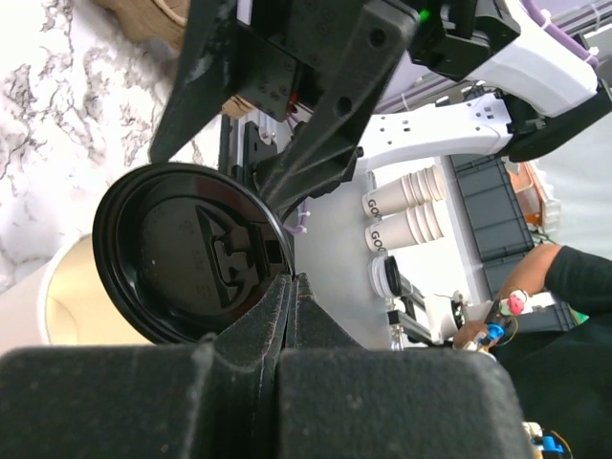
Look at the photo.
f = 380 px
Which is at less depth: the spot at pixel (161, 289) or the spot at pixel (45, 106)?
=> spot at pixel (161, 289)
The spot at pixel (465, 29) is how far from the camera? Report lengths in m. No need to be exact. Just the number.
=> 0.26
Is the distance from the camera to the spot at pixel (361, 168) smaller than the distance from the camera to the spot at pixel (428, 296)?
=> yes
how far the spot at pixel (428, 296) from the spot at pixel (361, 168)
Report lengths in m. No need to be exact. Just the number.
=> 0.77
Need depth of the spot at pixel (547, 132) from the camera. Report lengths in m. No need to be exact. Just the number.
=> 0.42
